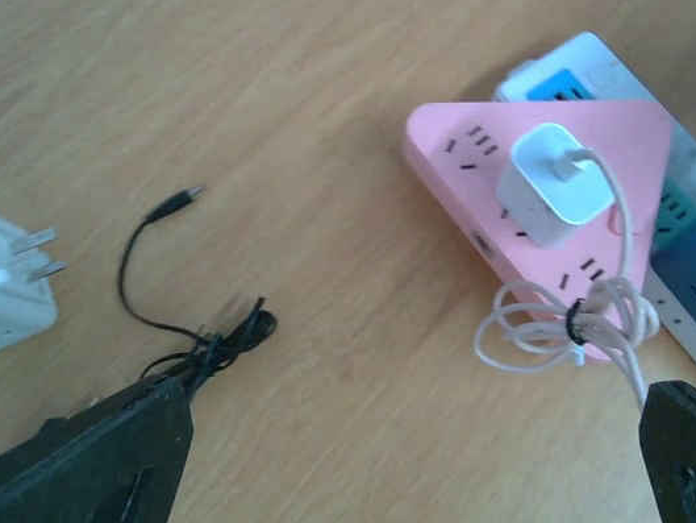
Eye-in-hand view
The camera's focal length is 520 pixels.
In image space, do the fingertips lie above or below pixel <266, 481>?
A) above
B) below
A

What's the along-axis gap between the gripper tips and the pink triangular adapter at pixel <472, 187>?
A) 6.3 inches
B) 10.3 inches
A

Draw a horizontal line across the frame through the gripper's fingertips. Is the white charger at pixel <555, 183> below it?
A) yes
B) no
B

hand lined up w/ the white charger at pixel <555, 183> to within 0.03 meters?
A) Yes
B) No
B

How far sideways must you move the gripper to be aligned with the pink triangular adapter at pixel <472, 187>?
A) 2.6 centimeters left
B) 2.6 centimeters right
B

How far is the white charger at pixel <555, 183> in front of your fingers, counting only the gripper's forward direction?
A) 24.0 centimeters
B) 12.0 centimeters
B

